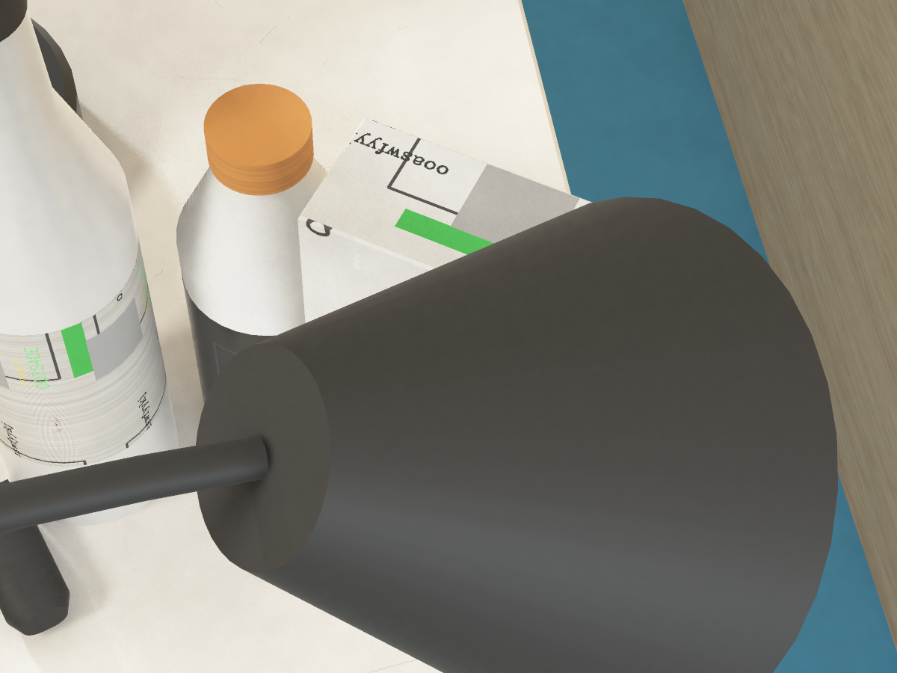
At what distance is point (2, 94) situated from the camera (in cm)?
42.9

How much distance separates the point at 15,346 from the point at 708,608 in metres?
0.25

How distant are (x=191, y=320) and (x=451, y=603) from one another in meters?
0.25

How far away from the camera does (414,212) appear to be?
17.42 inches

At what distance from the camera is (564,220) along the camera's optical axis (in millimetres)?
352

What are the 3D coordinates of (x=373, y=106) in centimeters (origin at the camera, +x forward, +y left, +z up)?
(69.1, 3.0, 9.3)

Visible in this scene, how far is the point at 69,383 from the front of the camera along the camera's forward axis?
1.676ft

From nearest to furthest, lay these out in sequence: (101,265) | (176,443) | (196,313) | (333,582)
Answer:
(333,582)
(101,265)
(196,313)
(176,443)

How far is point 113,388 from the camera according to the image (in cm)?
52.4

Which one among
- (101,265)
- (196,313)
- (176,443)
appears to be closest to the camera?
(101,265)

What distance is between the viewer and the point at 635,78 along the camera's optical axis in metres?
1.64

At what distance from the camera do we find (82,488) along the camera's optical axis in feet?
0.93

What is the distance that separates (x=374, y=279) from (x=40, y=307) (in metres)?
0.10

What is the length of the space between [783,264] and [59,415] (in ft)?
3.43

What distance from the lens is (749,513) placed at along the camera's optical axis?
1.022 feet

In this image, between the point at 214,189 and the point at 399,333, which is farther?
the point at 214,189

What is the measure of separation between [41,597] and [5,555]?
0.02m

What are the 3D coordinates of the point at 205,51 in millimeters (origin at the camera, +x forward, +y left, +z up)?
(706, 100, 117)

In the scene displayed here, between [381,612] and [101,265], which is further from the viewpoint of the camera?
[101,265]

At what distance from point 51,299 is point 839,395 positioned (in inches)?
39.24

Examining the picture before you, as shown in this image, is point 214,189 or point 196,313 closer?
point 214,189

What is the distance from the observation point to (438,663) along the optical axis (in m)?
0.33

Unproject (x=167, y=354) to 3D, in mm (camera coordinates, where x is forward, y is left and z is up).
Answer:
(622, 102, -6)
